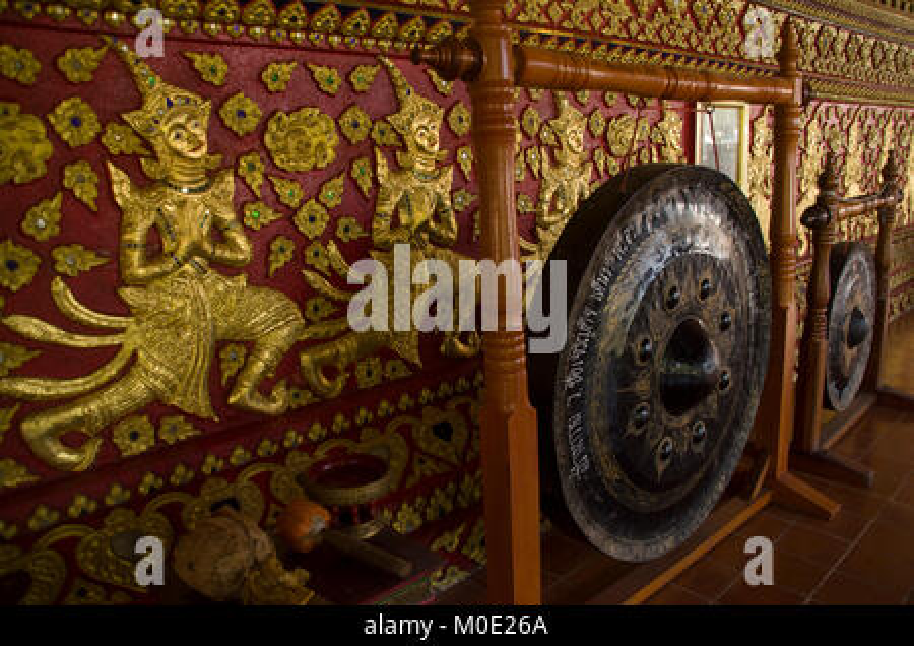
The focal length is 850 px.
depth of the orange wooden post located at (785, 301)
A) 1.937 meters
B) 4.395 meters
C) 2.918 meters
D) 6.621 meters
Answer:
C
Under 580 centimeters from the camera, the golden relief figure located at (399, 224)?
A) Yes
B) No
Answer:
A
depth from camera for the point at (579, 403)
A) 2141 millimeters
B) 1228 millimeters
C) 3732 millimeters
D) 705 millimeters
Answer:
A
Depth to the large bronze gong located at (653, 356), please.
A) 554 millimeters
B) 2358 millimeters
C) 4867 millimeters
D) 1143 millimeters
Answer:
B
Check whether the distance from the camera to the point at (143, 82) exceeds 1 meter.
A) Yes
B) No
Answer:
A
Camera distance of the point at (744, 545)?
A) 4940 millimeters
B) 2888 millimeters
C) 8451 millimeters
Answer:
B
